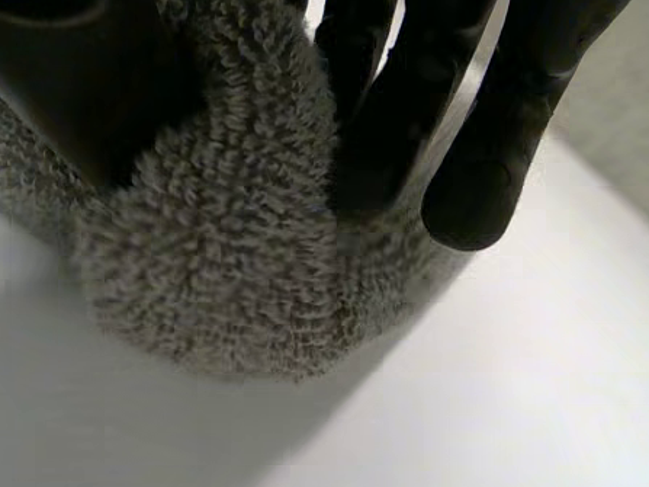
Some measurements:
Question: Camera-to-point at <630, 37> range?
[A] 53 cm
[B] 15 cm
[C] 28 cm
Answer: [A]

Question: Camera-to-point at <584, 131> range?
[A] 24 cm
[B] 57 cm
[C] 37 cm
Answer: [B]

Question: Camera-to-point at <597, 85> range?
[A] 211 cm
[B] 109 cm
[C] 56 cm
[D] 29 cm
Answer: [C]

